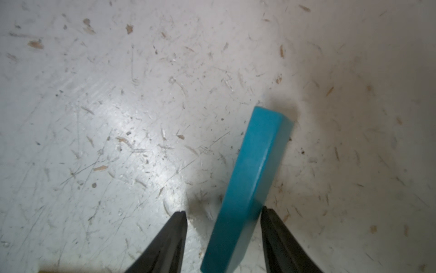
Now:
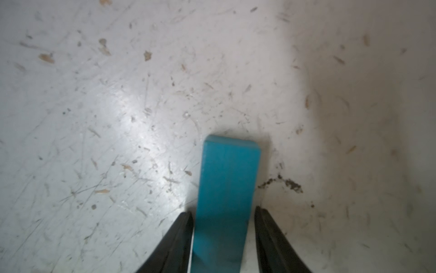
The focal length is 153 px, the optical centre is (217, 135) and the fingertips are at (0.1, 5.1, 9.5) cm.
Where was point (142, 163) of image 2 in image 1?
[135, 133]
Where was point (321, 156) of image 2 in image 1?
[303, 101]
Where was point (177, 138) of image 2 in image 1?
[166, 104]
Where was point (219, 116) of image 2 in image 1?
[202, 76]
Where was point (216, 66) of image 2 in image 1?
[193, 30]
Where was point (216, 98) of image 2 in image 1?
[198, 60]
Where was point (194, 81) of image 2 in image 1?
[175, 46]
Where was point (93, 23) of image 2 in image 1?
[76, 6]
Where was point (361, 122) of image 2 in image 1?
[334, 64]
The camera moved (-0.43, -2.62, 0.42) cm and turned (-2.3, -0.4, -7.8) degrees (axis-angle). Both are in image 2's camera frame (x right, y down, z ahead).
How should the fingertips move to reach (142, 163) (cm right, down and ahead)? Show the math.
In image 1: (135, 133)
Lens distortion: small
Without the rotation = (135, 133) rotated by (2.3, 0.4, 7.8) degrees = (138, 116)
Shift in y = 116 - 163 = -47 px
Pixels from centre = 116 - 135 = -19 px
Depth = (focal length * move down - pixels from centre * move ahead) / shift = (153 * (-2.62) - (-19) * 0.42) / (-47) = (-400.86 - (-7.98)) / (-47) = -392.88 / (-47) = 8.4 cm
Right of the camera: about -4.2 cm
Down from the camera: about 1.4 cm
Offset = (right, down, depth) - fingertips = (-4.2, 1.4, 8.4) - (0.1, 5.1, 9.5) = (-4.3, -3.7, -1.1) cm
If I closed now, would that point be between the fingertips? no
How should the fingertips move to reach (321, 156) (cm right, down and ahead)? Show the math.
In image 1: (303, 101)
Lens distortion: small
Without the rotation = (303, 101) rotated by (2.3, 0.4, 7.8) degrees = (309, 107)
Shift in y = 107 - 156 = -49 px
Pixels from centre = 107 - 135 = -28 px
Depth = (focal length * move down - pixels from centre * move ahead) / shift = (153 * (-2.62) - (-28) * 0.42) / (-49) = (-400.86 - (-11.76)) / (-49) = -389.1 / (-49) = 7.9 cm
Right of the camera = (x - centre x) * depth / focal length = (321 - 217) * 7.9 / 153 = 5.4 cm
Down from the camera = (y - centre y) * depth / focal length = (156 - 135) * 7.9 / 153 = 1.1 cm
Offset = (right, down, depth) - fingertips = (5.4, 1.1, 7.9) - (0.1, 5.1, 9.5) = (5.3, -4.0, -1.6) cm
If I closed now, would that point be between the fingertips? no
